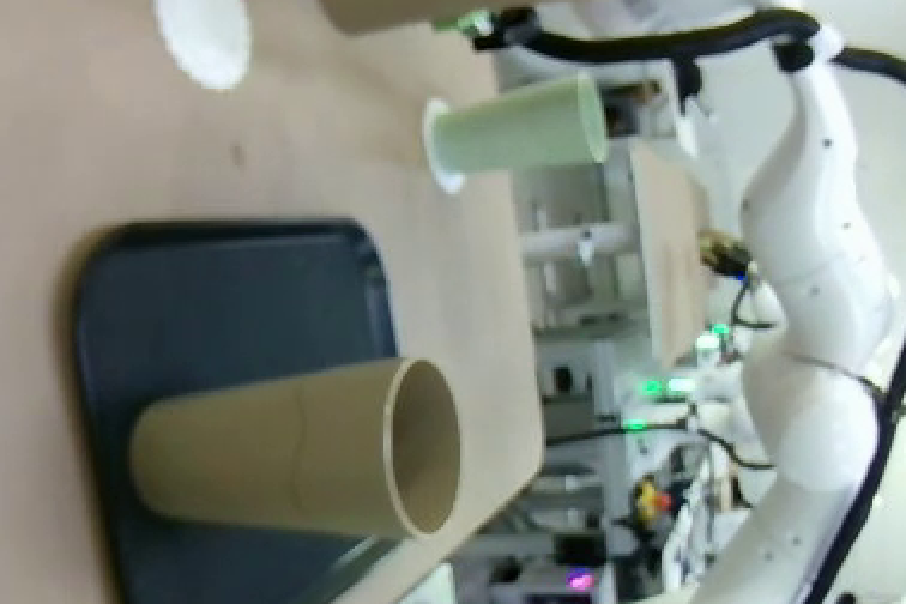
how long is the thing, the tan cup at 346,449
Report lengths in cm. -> approximately 16.9 cm
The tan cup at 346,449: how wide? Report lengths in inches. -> approximately 2.8 in
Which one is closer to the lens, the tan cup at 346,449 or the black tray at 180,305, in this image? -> the tan cup
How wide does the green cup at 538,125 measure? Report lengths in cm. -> approximately 7.4 cm
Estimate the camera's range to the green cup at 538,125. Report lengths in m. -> approximately 0.771 m
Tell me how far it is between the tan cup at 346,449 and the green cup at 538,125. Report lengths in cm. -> approximately 51.7 cm
